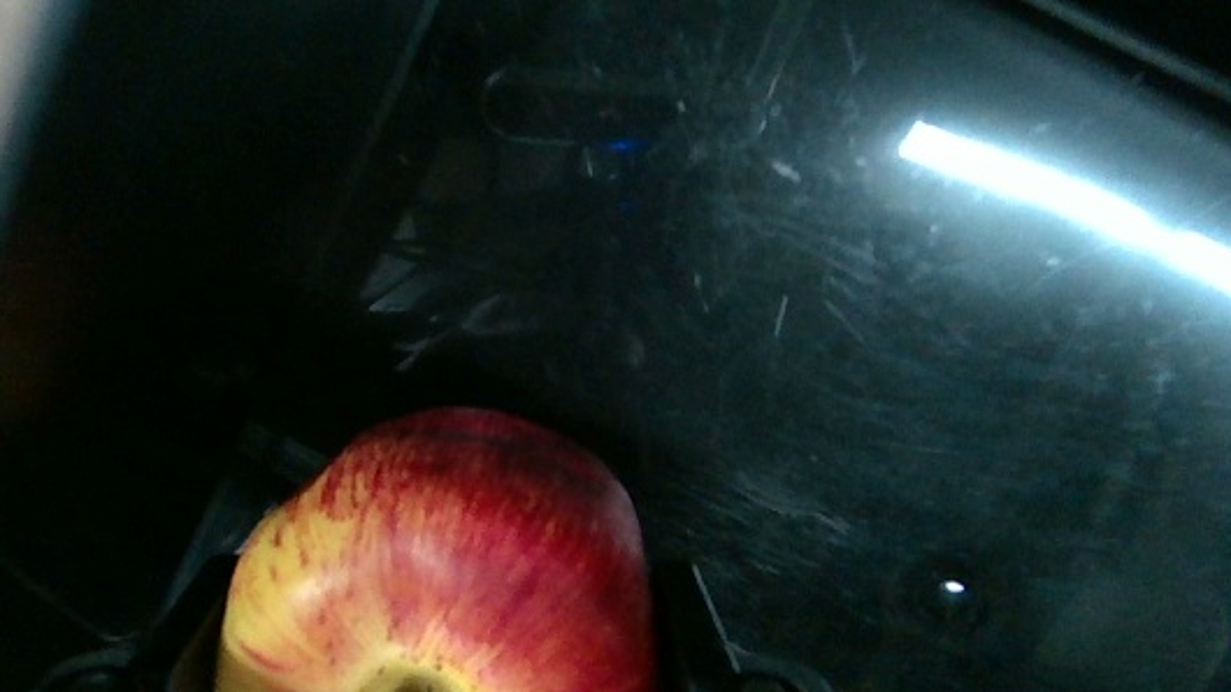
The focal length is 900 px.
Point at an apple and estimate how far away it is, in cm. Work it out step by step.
Pixel: (435, 672)
Edges: (224, 622), (651, 622)
Size in pixels = 651 - 224 = 427 px
Physical size ~ 6.2 cm
Depth = focal length * physical size / size in pixels = 900 * 6.2 / 427 = 13.1 cm
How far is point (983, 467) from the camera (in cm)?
17.8
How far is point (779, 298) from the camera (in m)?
0.178
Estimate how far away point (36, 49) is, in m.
0.192
